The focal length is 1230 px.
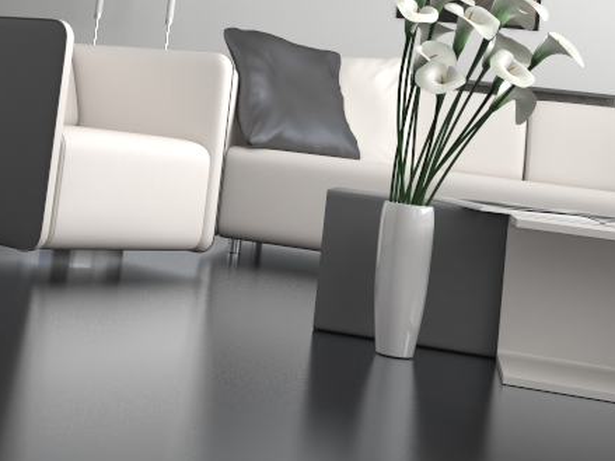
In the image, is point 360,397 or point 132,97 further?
point 132,97

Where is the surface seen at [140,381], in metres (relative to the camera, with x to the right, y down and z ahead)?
(-0.27, 0.24, 2.04)

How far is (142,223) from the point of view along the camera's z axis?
3.52 m

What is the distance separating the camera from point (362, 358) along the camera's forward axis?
2603mm

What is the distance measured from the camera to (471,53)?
672 cm

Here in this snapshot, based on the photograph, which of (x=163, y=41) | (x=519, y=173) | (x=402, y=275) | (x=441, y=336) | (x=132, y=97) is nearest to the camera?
(x=402, y=275)

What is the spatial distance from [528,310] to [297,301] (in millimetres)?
754

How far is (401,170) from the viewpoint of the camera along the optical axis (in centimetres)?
263

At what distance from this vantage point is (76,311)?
2657 millimetres

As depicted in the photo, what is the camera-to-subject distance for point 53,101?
3.17 metres

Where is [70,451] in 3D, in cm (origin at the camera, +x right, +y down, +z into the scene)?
(-29, 27, 156)

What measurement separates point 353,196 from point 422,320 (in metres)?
0.30

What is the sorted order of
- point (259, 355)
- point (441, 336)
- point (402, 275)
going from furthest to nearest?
point (441, 336) → point (402, 275) → point (259, 355)

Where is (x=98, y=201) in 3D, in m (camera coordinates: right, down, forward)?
(-0.56, -0.07, 3.35)

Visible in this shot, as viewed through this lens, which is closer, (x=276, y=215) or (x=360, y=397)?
(x=360, y=397)

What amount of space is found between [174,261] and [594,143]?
1.81 meters

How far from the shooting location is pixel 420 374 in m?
2.51

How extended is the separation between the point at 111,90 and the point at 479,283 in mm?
1621

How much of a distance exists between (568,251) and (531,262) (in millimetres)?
80

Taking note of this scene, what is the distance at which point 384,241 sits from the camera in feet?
8.71

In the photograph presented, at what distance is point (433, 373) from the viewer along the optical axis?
8.35ft

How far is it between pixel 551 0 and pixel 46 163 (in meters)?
4.11
